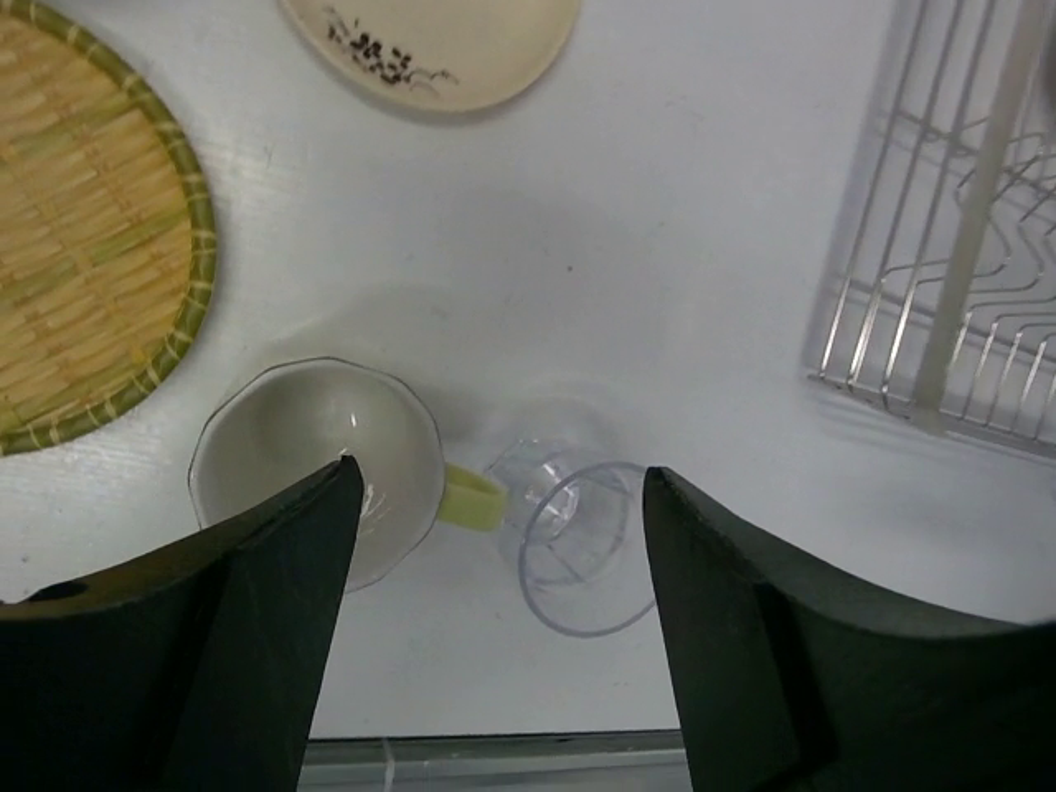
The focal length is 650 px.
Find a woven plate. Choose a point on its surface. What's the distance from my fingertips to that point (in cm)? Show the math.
Where the fingertips would meet: pixel (499, 477), depth: about 14.9 cm
Woven plate: pixel (108, 231), depth: about 26.6 cm
Ahead = object depth - fingertip depth = 26.6 - 14.9 = 11.7 cm
Right of the fingertips: about -16.8 cm
Down from the fingertips: about -8.8 cm
Straight-line distance = sqrt(ahead^2 + right^2 + down^2) = sqrt(11.7^2 + (-16.8)^2 + (-8.8)^2) = 22.3 cm
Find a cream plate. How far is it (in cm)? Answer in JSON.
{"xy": [452, 56], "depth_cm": 31.4}
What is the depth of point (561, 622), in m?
0.40
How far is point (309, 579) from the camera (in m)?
0.12
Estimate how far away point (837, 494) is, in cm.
46.4
